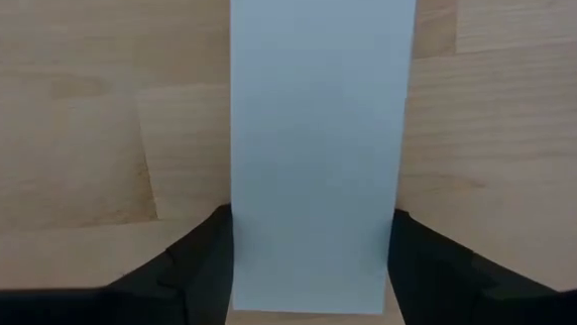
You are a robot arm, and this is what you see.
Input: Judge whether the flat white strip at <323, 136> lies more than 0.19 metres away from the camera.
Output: No.
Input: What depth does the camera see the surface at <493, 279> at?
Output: Roughly 0.063 metres.
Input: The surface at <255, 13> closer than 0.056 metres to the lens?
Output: No.
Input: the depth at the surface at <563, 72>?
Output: Roughly 0.097 metres.
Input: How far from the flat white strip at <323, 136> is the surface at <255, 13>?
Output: Roughly 0.036 metres.
